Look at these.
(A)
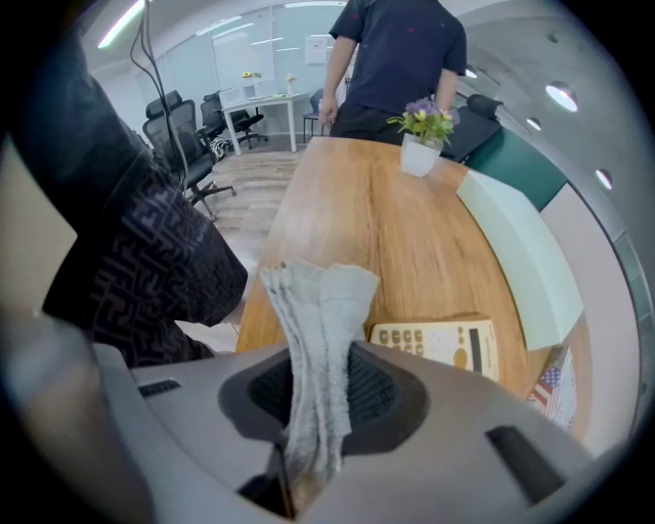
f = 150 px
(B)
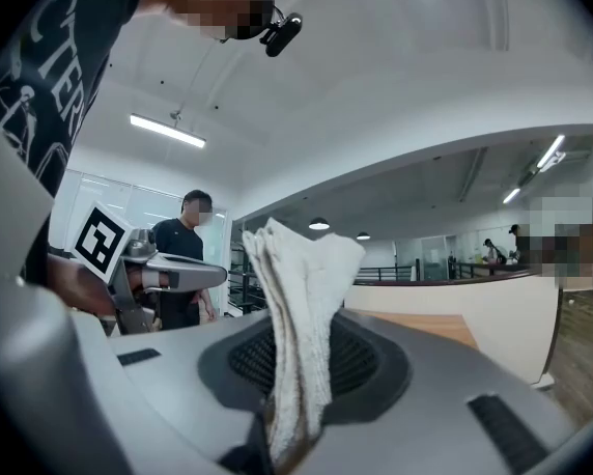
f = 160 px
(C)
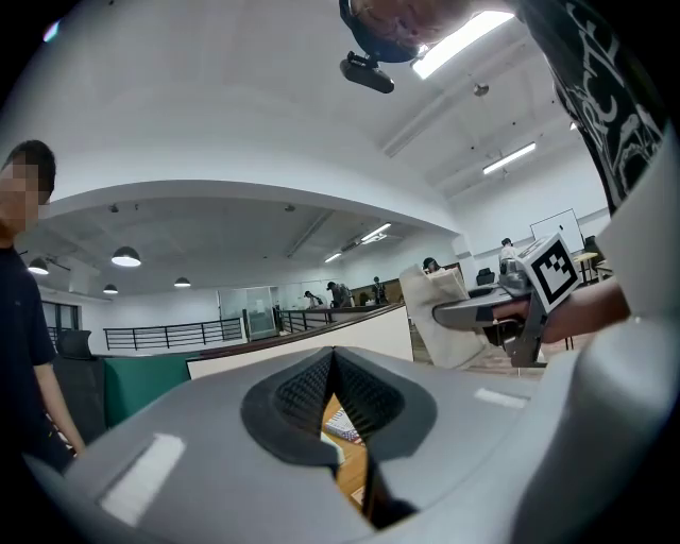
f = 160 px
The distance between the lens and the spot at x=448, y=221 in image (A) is 214 millimeters.
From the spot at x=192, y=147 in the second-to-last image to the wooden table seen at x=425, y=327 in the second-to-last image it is 4207 millimeters.
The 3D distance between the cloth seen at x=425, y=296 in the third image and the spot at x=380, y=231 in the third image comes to 4862 millimeters.
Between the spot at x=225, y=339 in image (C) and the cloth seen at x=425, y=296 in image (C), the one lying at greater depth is the spot at x=225, y=339 in image (C).
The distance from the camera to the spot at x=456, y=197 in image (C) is 3847 millimeters.
